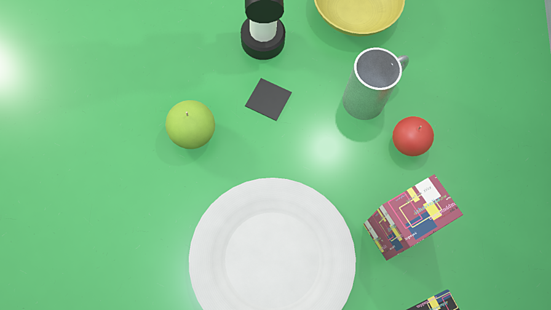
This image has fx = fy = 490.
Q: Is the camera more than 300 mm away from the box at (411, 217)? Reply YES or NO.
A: YES.
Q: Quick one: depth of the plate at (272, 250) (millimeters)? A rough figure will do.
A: ~714 mm.
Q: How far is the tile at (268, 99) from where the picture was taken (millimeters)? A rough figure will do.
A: ~799 mm.
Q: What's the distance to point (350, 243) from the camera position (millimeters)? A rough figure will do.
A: ~709 mm.
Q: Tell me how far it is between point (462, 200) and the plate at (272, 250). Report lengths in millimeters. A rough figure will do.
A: ~303 mm.
